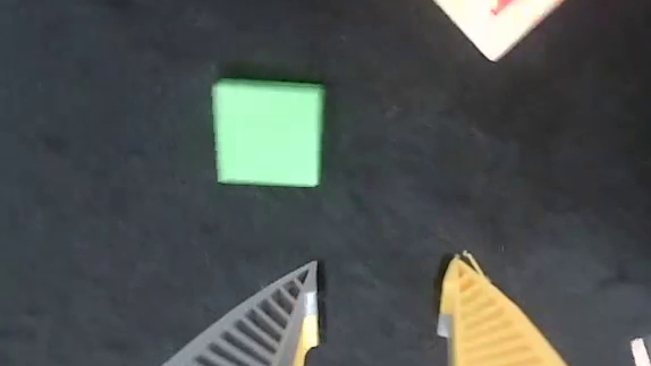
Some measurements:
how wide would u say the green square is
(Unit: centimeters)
The real-world width of the green square is close to 3.7 cm.
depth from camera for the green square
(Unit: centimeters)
The estimated depth of the green square from the camera is 17.5 cm.
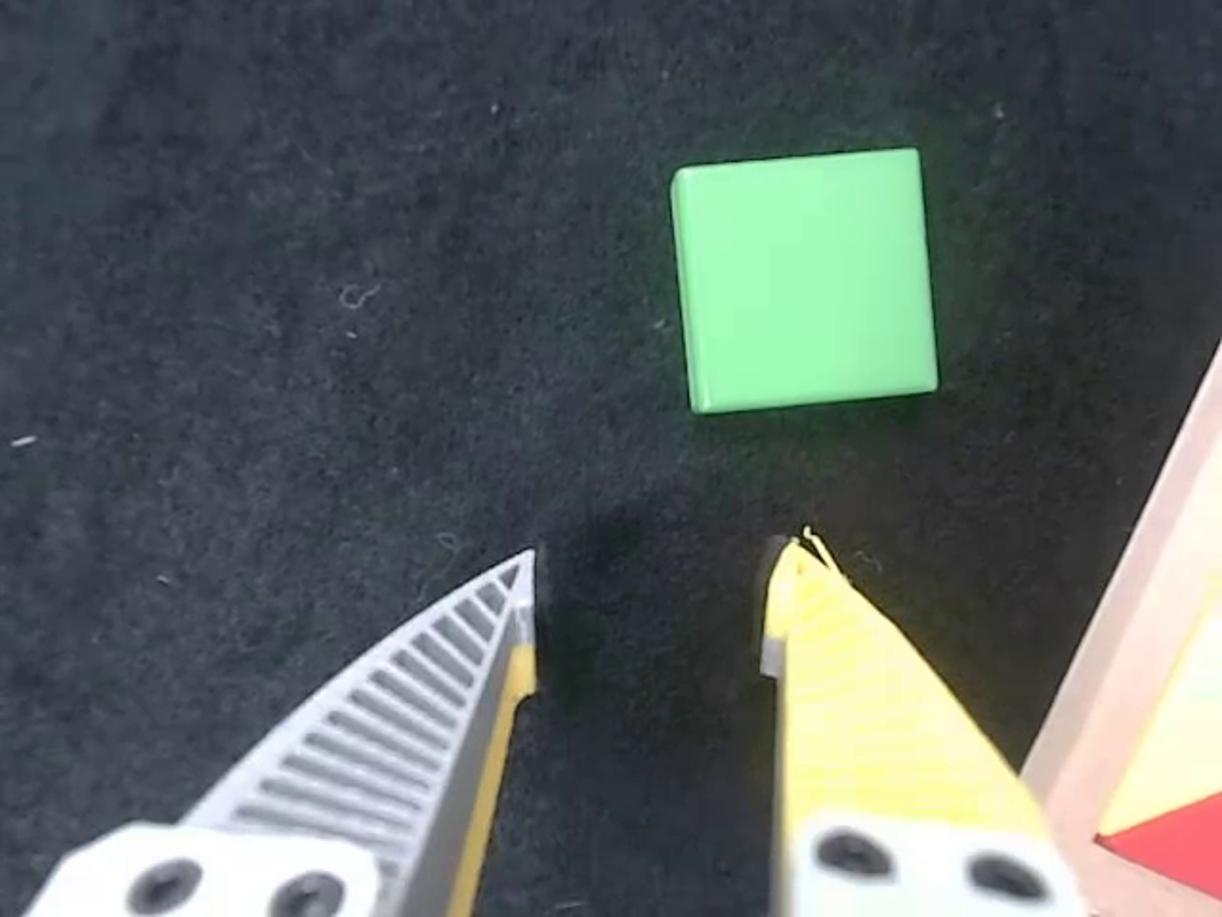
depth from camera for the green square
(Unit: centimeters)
The estimated depth of the green square from the camera is 12.4 cm.
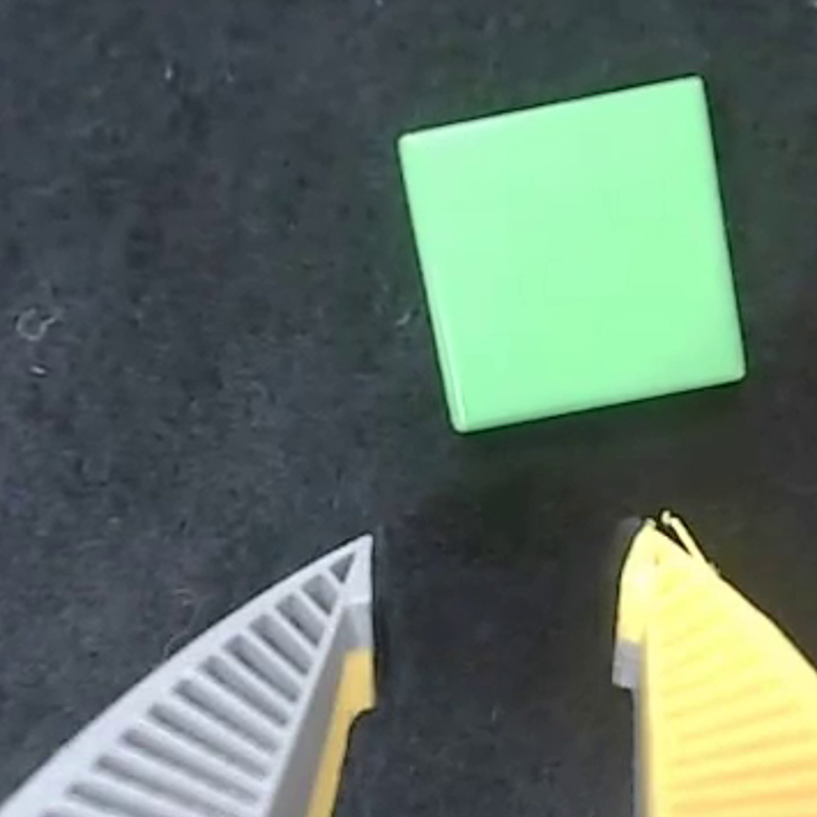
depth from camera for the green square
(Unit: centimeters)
The estimated depth of the green square from the camera is 12.0 cm.
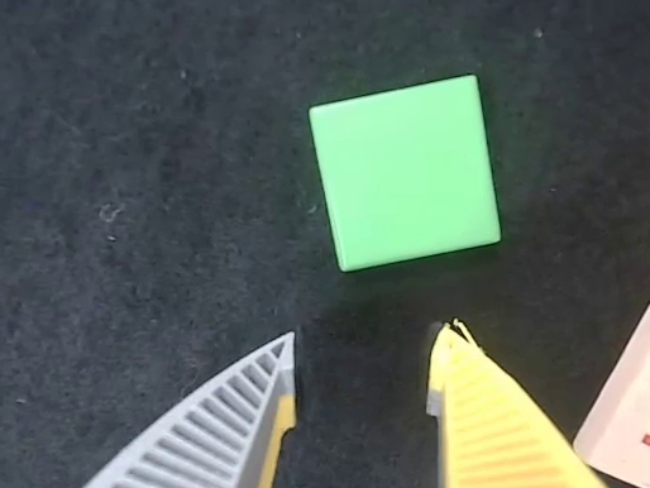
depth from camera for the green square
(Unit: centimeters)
The estimated depth of the green square from the camera is 12.0 cm.
